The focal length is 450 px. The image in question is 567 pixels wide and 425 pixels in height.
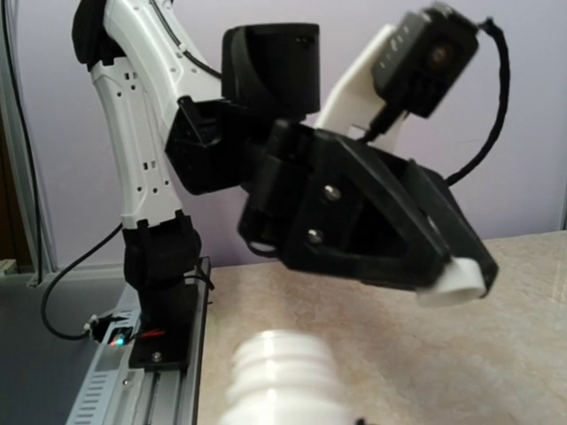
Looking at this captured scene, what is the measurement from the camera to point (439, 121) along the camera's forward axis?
0.76 meters

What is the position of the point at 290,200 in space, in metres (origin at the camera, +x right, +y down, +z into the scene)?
(0.005, -0.006, 0.214)

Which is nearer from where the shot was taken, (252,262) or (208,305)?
(208,305)

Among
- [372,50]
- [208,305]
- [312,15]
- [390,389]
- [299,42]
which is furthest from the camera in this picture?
[312,15]

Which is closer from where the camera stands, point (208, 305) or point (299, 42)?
point (299, 42)

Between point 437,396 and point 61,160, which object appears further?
point 61,160

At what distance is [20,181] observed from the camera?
0.69 meters

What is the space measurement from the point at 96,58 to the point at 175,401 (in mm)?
374

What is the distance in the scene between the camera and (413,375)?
45.2cm

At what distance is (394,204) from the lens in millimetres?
172

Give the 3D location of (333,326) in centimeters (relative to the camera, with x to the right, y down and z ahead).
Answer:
(6.9, 14.3, 55.7)

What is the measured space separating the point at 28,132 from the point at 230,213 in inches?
14.56

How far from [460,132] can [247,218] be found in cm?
66.2

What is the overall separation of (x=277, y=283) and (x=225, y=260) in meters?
0.16

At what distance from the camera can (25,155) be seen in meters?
0.68

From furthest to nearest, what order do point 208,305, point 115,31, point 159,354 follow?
point 208,305, point 159,354, point 115,31

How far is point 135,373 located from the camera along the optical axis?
478 mm

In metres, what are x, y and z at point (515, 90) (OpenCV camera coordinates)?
(0.433, -0.224, 0.758)

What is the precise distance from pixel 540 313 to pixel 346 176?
1.608 ft

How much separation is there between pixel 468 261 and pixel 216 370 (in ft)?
1.26

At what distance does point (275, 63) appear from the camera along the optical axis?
261 millimetres

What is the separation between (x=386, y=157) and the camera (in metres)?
0.22

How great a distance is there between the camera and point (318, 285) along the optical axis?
665 mm
